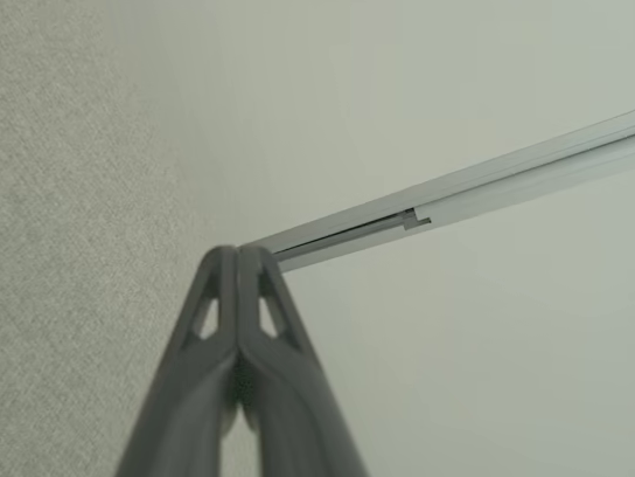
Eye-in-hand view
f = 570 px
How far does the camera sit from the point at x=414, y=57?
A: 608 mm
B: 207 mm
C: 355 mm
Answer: A
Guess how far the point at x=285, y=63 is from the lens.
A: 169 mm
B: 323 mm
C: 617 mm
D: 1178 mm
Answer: C
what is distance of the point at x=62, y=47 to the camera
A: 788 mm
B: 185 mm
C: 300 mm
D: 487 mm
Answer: C
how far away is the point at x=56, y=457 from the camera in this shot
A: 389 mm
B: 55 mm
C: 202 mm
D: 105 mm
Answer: C
